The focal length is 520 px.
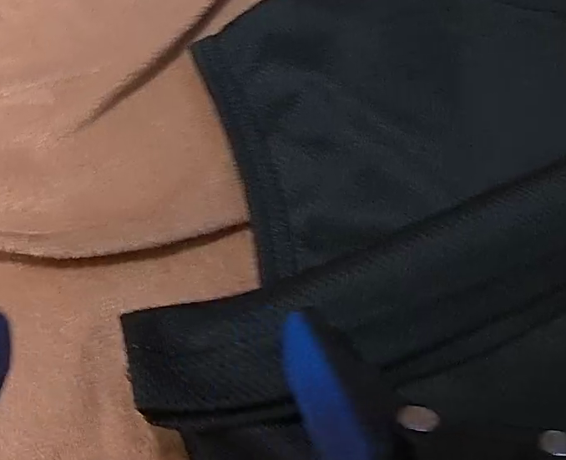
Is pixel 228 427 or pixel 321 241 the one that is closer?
pixel 228 427

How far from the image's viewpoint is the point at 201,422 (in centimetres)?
14.6

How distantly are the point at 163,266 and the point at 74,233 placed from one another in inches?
1.42

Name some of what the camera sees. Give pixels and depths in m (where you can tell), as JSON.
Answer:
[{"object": "black shirt", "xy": [514, 135], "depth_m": 0.189}, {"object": "thick dark band", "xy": [431, 278]}]

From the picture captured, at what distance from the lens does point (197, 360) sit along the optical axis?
0.145 m

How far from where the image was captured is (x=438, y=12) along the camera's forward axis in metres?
0.212

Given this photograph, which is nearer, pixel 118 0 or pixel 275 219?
pixel 275 219

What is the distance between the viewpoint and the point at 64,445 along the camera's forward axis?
5.94 inches

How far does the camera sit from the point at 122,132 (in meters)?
0.195

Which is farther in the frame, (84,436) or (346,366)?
(84,436)

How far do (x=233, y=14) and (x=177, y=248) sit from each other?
113 millimetres

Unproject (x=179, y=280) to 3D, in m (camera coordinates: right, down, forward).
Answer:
(-0.035, 0.017, 0.173)

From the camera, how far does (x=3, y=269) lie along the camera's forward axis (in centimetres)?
17.4

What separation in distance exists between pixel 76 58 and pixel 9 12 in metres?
0.063

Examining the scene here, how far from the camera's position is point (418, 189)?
0.595 feet

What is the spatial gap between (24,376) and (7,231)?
0.186 ft

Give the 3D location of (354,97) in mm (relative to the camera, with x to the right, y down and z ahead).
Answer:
(29, -51, 196)

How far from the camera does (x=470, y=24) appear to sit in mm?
209
